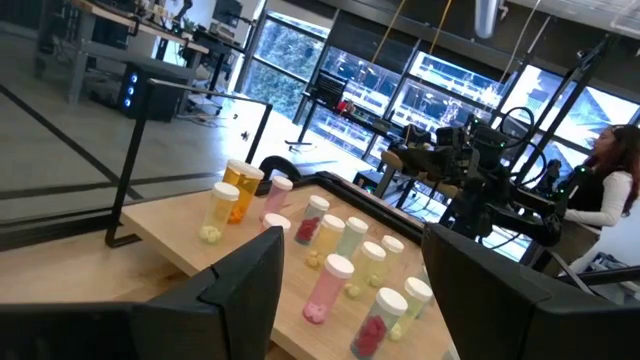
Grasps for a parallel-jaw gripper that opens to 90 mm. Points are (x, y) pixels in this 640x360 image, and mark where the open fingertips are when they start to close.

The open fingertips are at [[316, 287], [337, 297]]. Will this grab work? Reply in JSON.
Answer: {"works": false, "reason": "too_narrow"}

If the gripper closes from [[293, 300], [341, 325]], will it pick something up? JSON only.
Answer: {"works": false, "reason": "misses"}

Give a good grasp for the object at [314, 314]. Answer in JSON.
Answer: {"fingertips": [[303, 294], [349, 284]]}

